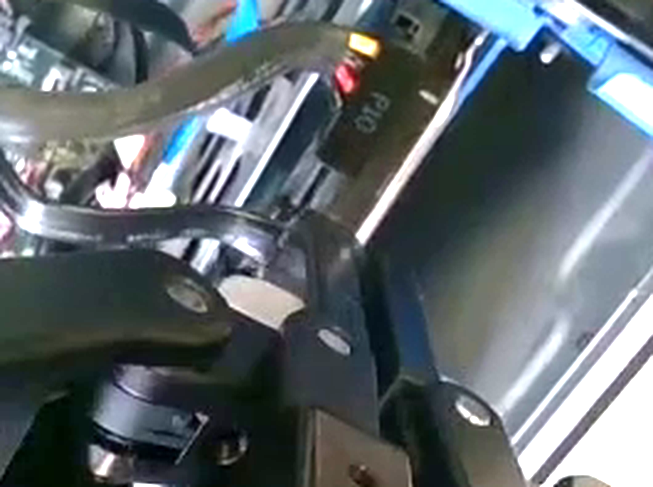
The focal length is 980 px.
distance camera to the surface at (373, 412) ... 112 mm
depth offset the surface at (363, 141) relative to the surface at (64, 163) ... -131 mm
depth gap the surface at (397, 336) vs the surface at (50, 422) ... 30 mm
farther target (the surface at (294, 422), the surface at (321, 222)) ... the surface at (321, 222)
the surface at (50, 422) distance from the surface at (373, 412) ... 36 mm
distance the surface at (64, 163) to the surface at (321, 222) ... 166 mm
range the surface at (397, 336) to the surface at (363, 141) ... 44 mm
